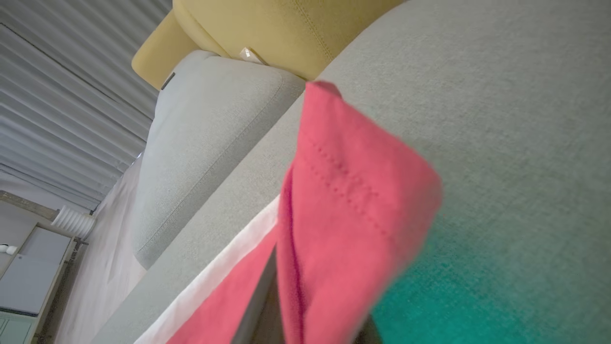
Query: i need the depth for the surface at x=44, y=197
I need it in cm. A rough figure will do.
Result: around 280cm
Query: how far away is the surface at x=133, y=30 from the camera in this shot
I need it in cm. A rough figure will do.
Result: around 263cm
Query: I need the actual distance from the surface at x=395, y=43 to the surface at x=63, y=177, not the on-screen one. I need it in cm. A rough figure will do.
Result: around 427cm
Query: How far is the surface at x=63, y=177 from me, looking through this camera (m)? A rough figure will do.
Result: around 2.97m
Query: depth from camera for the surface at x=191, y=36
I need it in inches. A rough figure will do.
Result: around 75in
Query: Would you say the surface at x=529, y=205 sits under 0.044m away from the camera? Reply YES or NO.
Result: NO
